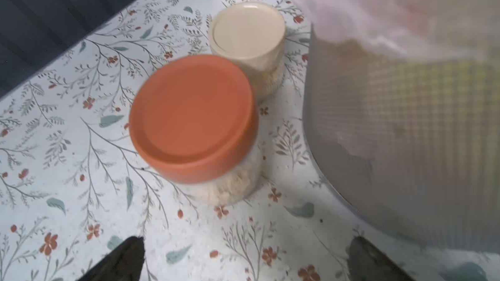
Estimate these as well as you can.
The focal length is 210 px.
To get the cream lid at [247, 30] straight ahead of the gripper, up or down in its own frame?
Up

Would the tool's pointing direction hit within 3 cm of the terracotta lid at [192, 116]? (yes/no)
No

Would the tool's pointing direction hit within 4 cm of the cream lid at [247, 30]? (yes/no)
No

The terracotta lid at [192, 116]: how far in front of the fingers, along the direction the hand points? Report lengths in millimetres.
Approx. 51 mm

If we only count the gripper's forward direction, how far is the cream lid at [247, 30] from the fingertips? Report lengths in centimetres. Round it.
Approx. 17 cm

